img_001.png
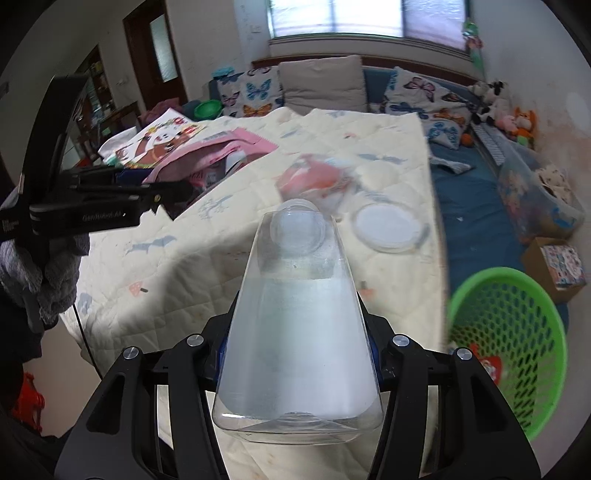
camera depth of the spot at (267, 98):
1.44 m
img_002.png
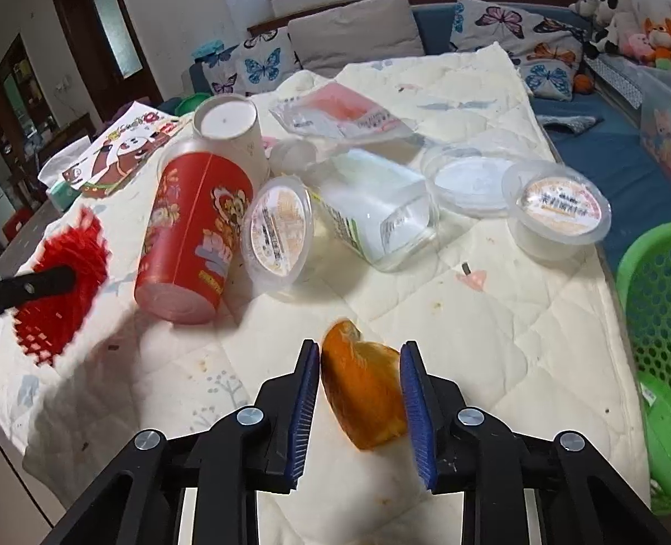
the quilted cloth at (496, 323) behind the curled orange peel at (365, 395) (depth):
0.05 m
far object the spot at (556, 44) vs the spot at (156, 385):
The spot at (556, 44)
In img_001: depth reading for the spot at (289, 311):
0.10 m
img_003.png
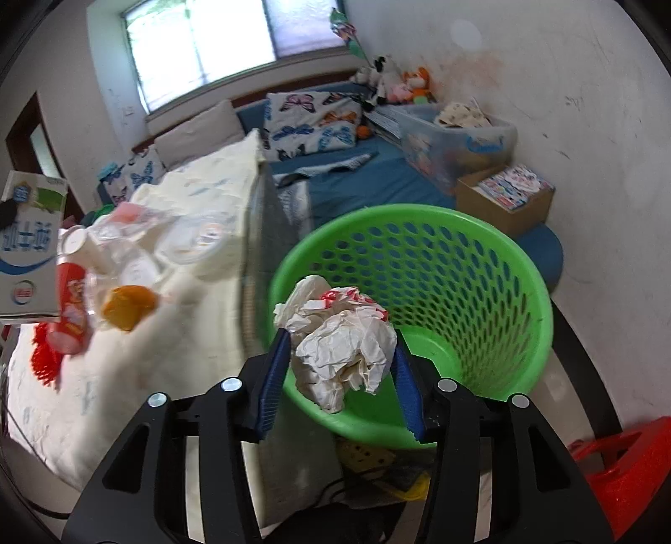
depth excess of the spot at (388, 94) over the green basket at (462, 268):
0.87 m
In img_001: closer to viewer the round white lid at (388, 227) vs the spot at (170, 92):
The round white lid at (388, 227)
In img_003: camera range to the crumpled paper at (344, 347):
0.09 m
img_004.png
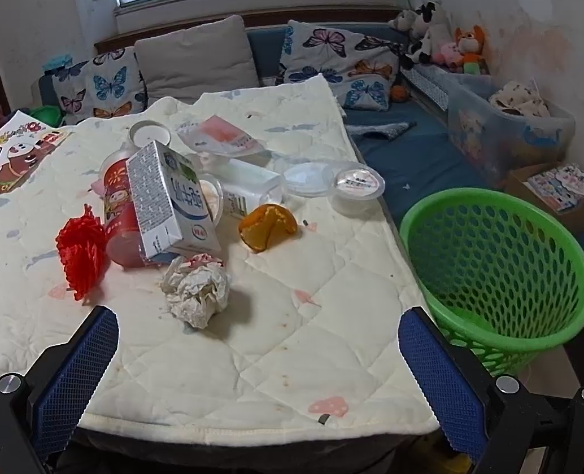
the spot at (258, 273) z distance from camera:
0.32 m
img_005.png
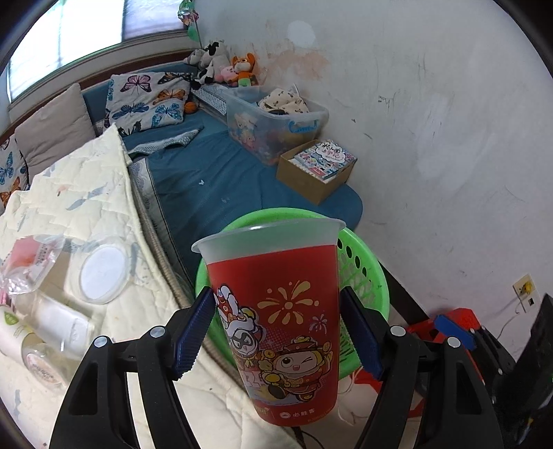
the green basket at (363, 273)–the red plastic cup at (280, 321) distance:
0.28 m
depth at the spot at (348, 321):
0.10 m
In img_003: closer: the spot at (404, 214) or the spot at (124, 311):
The spot at (124, 311)
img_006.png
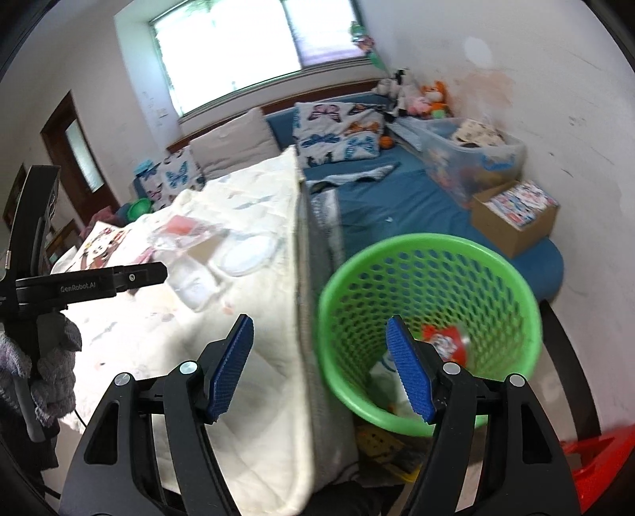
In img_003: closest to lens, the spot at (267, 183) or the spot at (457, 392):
The spot at (457, 392)
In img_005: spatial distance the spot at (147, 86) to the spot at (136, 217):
1.30 m
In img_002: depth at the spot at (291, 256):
0.20 m
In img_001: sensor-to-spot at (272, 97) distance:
1.44 m
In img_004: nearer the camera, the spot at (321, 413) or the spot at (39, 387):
The spot at (39, 387)
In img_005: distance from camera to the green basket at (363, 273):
0.33 m
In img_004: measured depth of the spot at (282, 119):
0.61 m
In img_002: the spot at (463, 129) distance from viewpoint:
0.31 m
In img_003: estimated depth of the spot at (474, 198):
0.63 m
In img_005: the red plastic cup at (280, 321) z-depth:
0.09 m
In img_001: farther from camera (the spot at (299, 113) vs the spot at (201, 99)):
The spot at (201, 99)
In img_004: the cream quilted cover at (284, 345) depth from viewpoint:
0.26 m
